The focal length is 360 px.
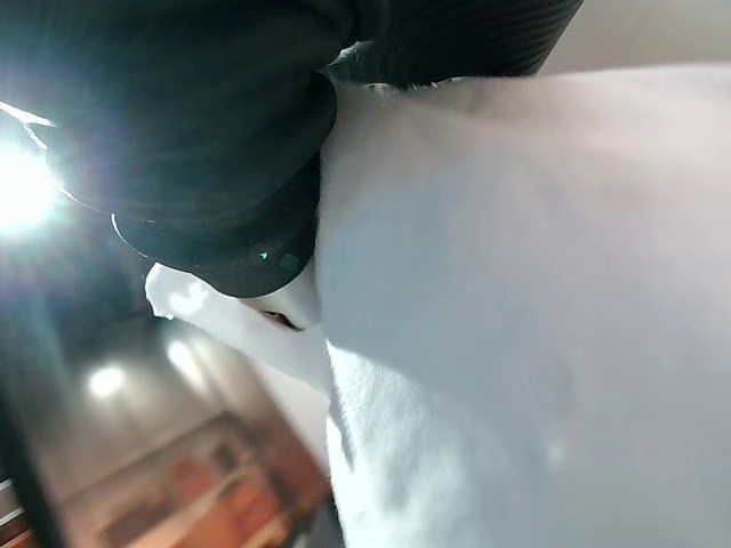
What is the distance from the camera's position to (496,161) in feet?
0.246

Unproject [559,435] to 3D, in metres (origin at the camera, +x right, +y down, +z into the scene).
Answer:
(0.038, 0.026, 0.066)

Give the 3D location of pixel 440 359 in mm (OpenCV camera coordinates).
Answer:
(19, 14, 74)

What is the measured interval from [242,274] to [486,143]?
0.185ft

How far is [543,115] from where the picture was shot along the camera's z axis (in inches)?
2.94

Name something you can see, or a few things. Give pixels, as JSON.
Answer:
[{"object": "white cloth", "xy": [525, 287]}]

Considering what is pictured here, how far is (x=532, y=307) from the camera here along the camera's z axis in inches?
2.90

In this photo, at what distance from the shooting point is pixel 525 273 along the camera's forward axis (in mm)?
74

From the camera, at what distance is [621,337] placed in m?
0.075

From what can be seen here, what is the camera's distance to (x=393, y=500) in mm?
72

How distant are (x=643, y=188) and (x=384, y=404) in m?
0.067

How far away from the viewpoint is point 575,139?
7.5cm

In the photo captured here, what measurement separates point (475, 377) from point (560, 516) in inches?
1.07

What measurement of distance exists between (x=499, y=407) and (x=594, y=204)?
45mm

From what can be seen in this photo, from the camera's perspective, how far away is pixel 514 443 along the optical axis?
0.066 m
